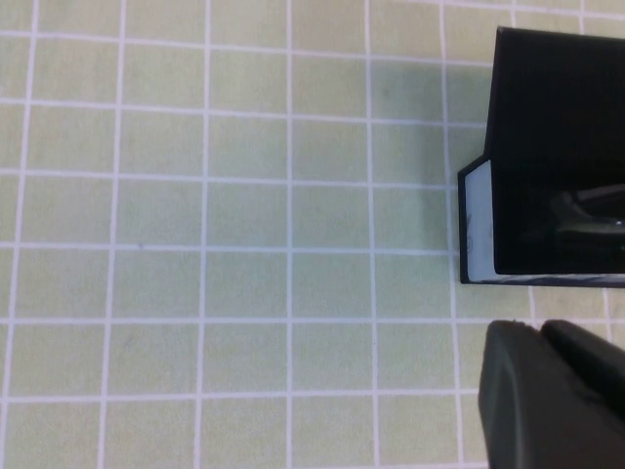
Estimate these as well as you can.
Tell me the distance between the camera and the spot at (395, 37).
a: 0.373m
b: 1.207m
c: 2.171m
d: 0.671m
a
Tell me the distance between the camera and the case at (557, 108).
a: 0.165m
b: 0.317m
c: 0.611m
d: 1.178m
b
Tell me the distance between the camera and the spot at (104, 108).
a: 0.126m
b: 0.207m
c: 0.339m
c
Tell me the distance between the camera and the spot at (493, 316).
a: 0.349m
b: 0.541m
a
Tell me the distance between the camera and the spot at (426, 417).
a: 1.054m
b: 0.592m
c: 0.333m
c
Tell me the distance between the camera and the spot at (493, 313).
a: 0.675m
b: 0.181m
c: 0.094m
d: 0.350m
d
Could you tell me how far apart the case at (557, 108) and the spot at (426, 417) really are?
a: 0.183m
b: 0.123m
a
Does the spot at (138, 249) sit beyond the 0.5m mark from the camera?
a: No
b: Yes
a
